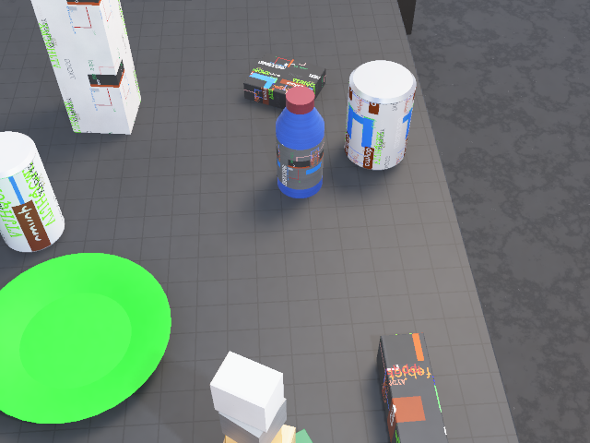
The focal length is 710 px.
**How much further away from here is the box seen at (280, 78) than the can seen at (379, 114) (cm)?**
14.0

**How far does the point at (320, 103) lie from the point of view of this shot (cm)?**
92.1

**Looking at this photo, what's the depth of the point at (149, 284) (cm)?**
71.7

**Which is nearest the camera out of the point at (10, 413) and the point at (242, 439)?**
point at (242, 439)

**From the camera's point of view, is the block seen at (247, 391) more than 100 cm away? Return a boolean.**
false

